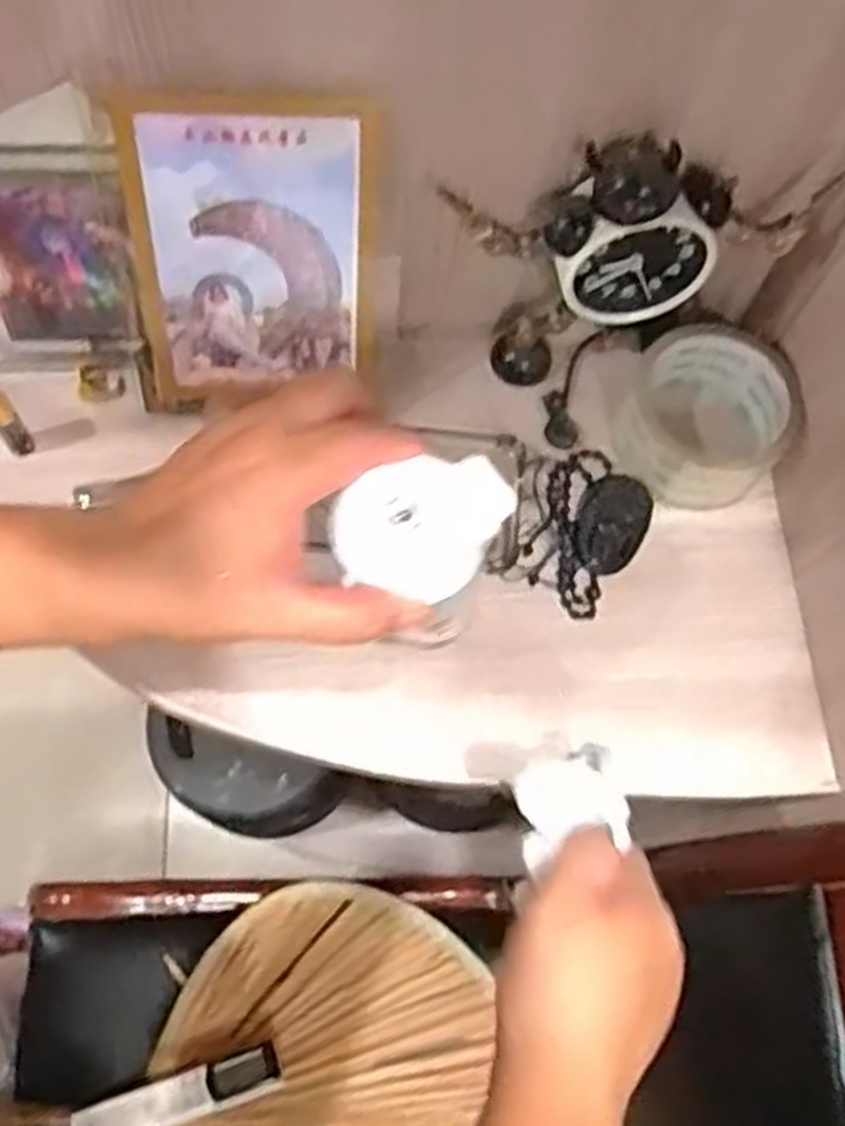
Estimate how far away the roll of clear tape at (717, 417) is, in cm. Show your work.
Endpoints: (613, 417), (801, 416)
Actual size ≈ 10.5 cm
Apparent size = sqrt((801 - 613)^2 + (417 - 416)^2) = 188 px
Focal length ≈ 940 px
Distance = focal length * actual size / apparent size = 940 * 10.5 / 188 = 52.5 cm
